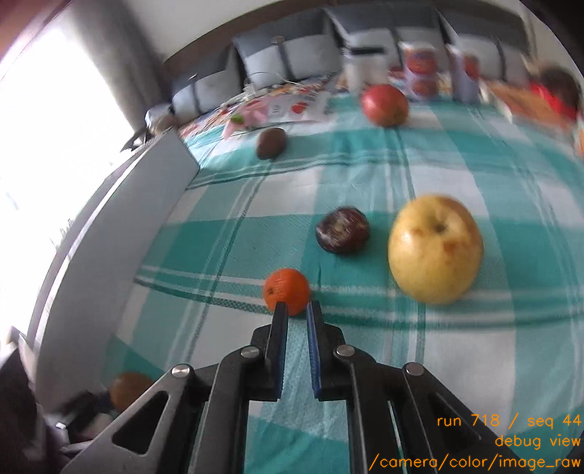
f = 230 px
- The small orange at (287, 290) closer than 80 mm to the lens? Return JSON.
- {"value": false}
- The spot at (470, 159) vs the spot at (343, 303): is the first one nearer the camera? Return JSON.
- {"value": false}
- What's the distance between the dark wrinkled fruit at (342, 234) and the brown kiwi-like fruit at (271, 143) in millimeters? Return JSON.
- {"value_mm": 198}
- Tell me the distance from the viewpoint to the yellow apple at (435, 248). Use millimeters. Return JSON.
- {"value_mm": 102}
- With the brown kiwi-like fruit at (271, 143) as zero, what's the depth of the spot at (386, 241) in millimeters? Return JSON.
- {"value_mm": -117}
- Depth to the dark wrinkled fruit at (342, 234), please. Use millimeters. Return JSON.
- {"value_mm": 156}
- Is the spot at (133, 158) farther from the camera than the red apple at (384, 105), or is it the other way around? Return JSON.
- {"value": "spot at (133, 158)"}
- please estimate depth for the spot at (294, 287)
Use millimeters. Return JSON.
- {"value_mm": 143}
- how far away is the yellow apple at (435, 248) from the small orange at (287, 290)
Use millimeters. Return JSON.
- {"value_mm": 92}
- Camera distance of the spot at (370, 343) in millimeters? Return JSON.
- {"value_mm": 128}
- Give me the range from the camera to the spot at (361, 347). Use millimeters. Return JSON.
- {"value_mm": 128}
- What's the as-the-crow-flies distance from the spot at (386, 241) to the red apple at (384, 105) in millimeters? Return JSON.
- {"value_mm": 201}
